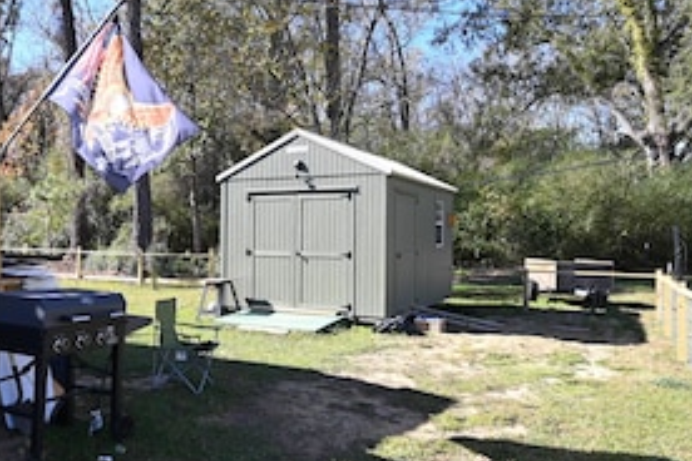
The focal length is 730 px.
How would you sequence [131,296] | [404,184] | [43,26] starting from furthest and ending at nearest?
1. [43,26]
2. [131,296]
3. [404,184]

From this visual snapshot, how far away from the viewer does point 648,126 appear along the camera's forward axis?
1076 inches

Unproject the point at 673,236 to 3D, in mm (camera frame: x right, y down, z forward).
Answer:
(9324, 175, 22713)

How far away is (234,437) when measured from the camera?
196 inches

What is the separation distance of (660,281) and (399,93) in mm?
17671

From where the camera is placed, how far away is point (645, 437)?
18.6 ft

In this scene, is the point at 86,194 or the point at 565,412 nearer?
the point at 565,412

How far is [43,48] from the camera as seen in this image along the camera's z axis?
26484 mm

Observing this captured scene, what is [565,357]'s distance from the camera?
9133mm

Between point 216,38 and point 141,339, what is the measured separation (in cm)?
1191

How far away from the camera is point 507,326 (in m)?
11.8

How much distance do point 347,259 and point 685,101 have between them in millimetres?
18831

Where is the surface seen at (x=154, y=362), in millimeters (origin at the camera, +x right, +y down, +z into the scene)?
(-1981, 1343, 7238)

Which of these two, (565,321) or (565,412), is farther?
(565,321)

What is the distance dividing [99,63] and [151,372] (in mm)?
2939

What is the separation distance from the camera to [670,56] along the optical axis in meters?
26.7

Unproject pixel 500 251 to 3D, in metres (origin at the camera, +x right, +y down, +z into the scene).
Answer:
(4.73, 0.67, 24.03)

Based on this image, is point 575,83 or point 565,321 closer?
point 565,321

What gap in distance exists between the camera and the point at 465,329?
11.5m

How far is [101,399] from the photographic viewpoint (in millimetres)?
5686

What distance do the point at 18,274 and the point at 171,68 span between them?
14048 millimetres

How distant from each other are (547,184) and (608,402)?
1742 centimetres

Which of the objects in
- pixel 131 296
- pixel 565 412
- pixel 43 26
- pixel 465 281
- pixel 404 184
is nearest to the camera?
pixel 565 412
